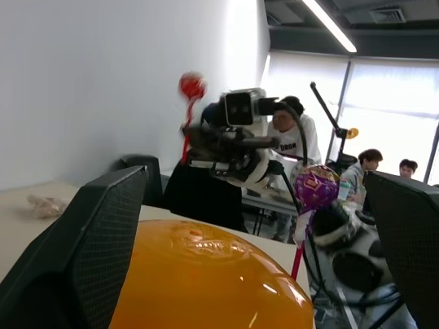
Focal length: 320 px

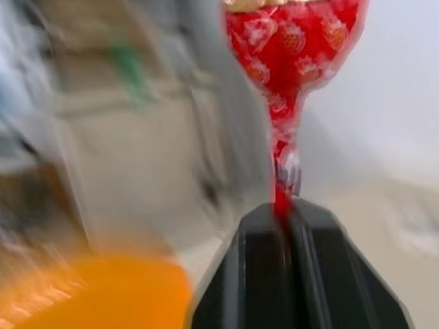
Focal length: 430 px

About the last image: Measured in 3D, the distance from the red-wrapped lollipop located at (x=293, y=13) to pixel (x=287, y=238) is 5 cm.
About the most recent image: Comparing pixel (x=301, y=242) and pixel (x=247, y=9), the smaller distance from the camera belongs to pixel (x=301, y=242).
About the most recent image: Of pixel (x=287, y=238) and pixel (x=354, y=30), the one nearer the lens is pixel (x=287, y=238).
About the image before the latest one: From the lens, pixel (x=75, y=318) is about 6 cm away.
